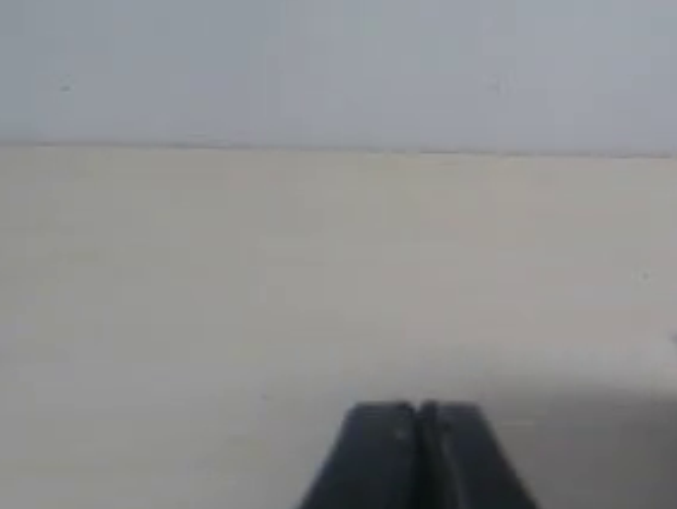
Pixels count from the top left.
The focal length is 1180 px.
(1) Need depth of the spot at pixel (94, 267) from the camera. No need to be exact.
Solution: ~0.57 m
(2) what's the real distance the spot at pixel (99, 286) to the spot at pixel (337, 111)
No need to be exact.
Solution: ~0.21 m
(3) Can you estimate how far the spot at pixel (94, 267) is from the spot at pixel (118, 380)? No need to be exact.
Solution: ~0.09 m
(4) What is the distance between the camera and the spot at pixel (30, 498)? No need to be exact.
Solution: ~0.43 m
